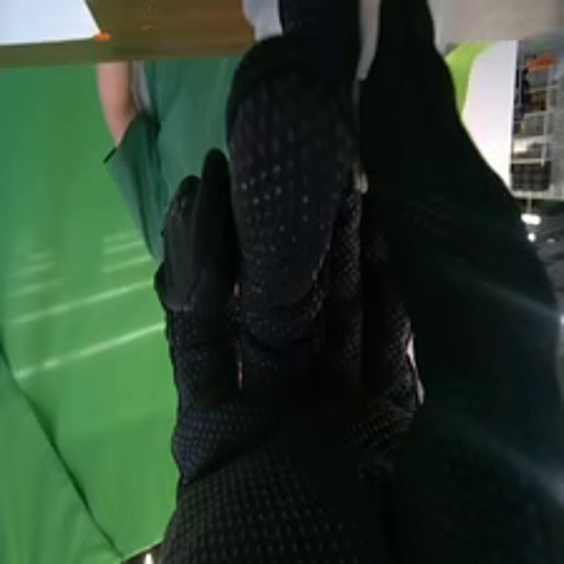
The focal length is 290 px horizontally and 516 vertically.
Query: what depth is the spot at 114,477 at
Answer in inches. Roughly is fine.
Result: Approximately 44 inches
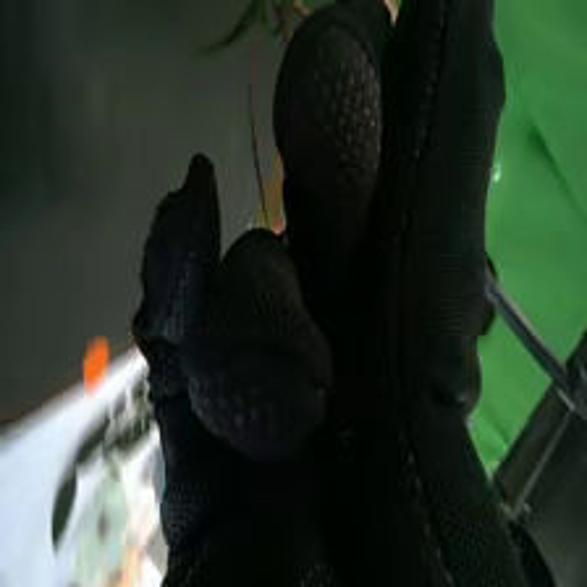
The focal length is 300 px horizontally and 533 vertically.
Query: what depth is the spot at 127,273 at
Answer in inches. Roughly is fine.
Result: Approximately 6 inches
